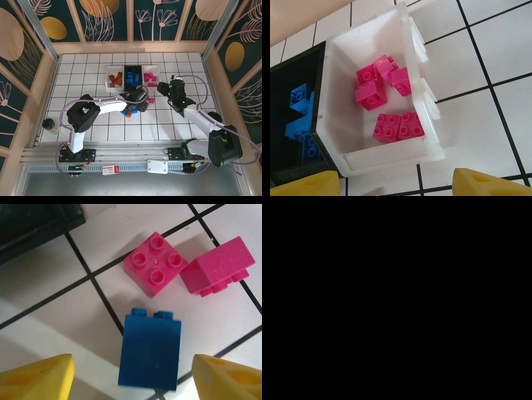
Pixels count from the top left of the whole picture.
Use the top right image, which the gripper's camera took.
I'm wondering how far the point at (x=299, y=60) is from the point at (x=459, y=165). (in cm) I get 26.0 cm.
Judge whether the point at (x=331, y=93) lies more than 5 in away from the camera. yes
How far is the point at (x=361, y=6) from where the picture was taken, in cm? Depth: 43.7 cm.
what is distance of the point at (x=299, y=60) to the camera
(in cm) I'd say 30.9 cm.
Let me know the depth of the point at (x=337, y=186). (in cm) Roughly 8.9 cm from the viewpoint.
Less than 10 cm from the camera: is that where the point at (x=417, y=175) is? no
